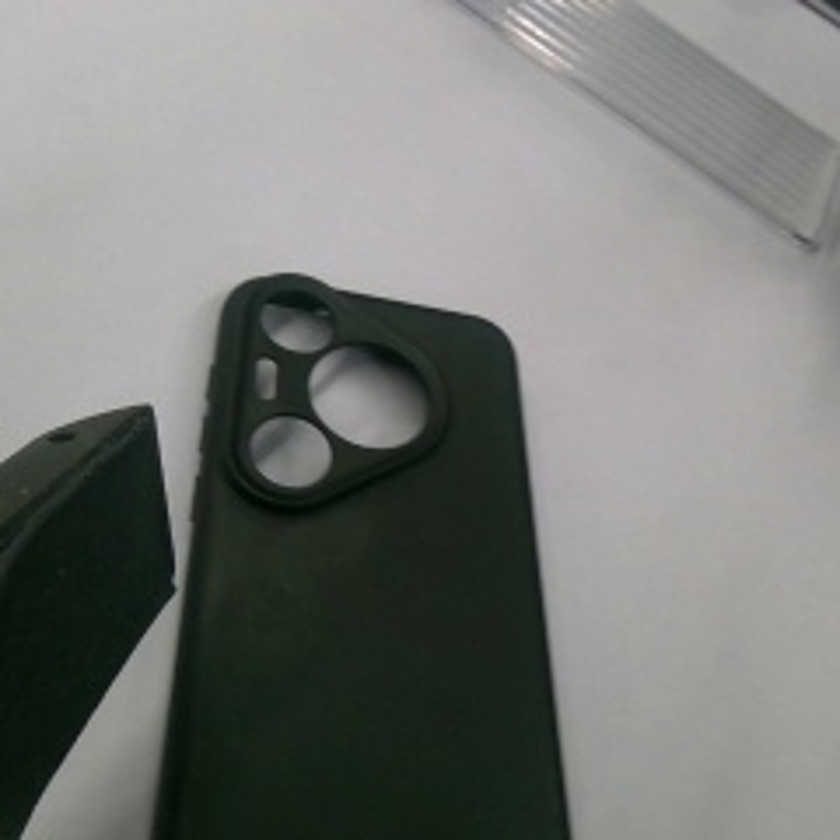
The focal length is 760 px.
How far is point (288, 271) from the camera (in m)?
0.206
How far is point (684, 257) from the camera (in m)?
0.272
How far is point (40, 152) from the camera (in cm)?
19.6
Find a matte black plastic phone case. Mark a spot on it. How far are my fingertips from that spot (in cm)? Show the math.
Where the fingertips would meet: pixel (529, 433), depth ≈ 11.2 cm
Matte black plastic phone case: pixel (362, 722), depth ≈ 14.5 cm
Forward = object depth − fingertip depth = 14.5 − 11.2 = 3.3 cm
Right of the fingertips ≈ -2.9 cm
Down from the fingertips ≈ 5.6 cm
Total distance = √(forward² + right² + down²) = √(3.3² + (-2.9)² + 5.6²) = 7.1 cm
